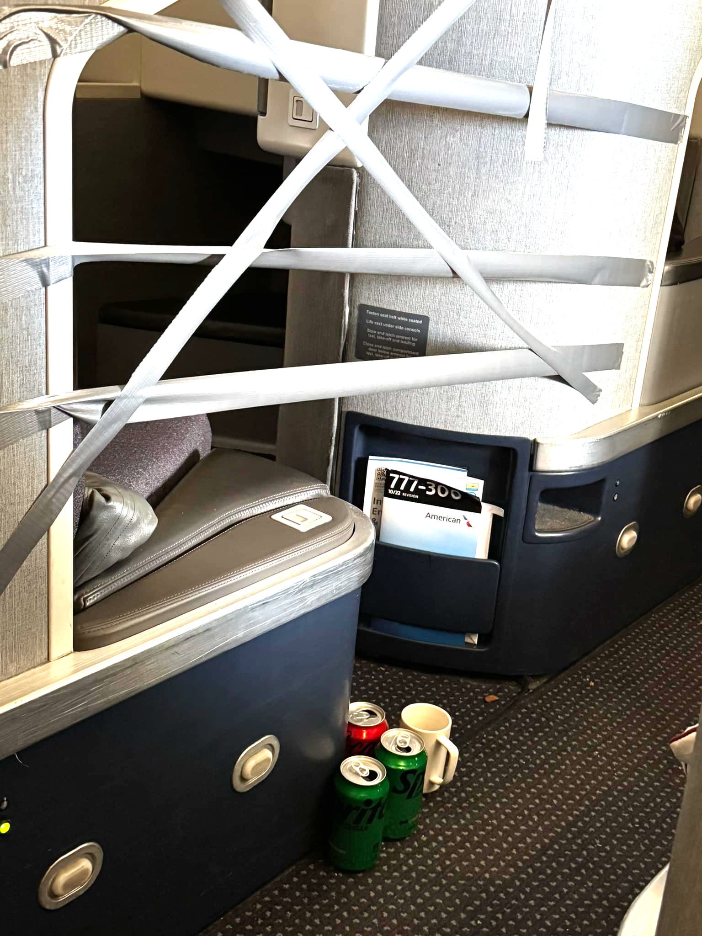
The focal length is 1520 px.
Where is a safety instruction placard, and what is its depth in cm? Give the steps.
Location: (390, 334)
Edges: (356, 332), (428, 335)
Apparent size = √((428 - 356)² + (335 - 332)²) = 72 px
True size ≈ 9.5 cm
Distance from the camera = focal length × true size / apparent size = 1520 × 9.5 / 72 = 200.6 cm
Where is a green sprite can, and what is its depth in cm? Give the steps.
Location: (358, 813)
Edges: (351, 870), (364, 754)
Apparent size = √((364 - 351)² + (870 - 754)²) = 117 px
True size ≈ 13.3 cm
Distance from the camera = focal length × true size / apparent size = 1520 × 13.3 / 117 = 172.8 cm
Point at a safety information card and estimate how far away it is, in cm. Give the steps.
Location: (427, 506)
Edges: (366, 481), (489, 532)
Apparent size = √((489 - 366)² + (532 - 481)²) = 133 px
True size ≈ 18.1 cm
Distance from the camera = focal length × true size / apparent size = 1520 × 18.1 / 133 = 206.9 cm
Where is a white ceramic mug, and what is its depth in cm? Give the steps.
Location: (433, 741)
Edges: (421, 702), (445, 783)
Apparent size = √((445 - 421)² + (783 - 702)²) = 84 px
True size ≈ 10.4 cm
Distance from the camera = focal length × true size / apparent size = 1520 × 10.4 / 84 = 188.2 cm
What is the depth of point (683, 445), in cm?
230.9
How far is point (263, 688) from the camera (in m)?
1.630
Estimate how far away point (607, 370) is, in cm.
206.7
